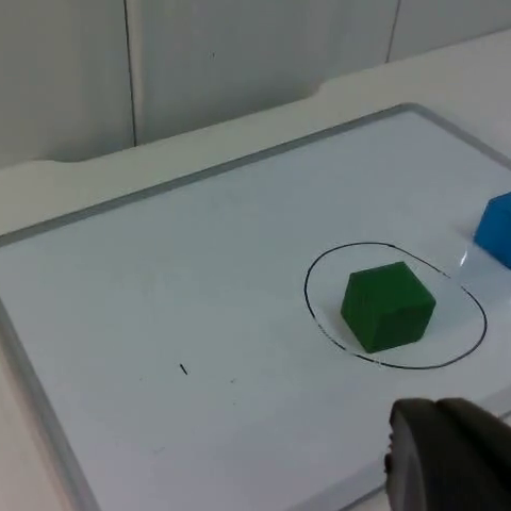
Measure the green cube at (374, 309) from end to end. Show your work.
Physical span ~ 7.5 cm
Edges: (343, 317), (432, 296)
Apparent span = sqrt((432 - 343)**2 + (317 - 296)**2) = 91 px
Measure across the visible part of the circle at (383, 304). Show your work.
Physical span ~ 15.7 cm
Edges: (311, 265), (471, 353)
Apparent span = sqrt((471 - 311)**2 + (353 - 265)**2) = 183 px
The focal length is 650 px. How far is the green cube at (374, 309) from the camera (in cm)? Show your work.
Depth = focal length * physical span / apparent span = 650 * 7.5 / 91 = 53.6 cm
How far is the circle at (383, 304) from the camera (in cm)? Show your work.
Depth = focal length * physical span / apparent span = 650 * 15.7 / 183 = 55.8 cm
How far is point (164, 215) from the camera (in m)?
0.687
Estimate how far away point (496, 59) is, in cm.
97.2
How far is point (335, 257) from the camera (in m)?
0.633
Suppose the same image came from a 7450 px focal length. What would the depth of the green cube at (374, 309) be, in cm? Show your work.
Depth = focal length * physical span / apparent span = 7450 * 7.5 / 91 = 614.0 cm
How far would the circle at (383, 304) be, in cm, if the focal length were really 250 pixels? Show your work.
Depth = focal length * physical span / apparent span = 250 * 15.7 / 183 = 21.4 cm
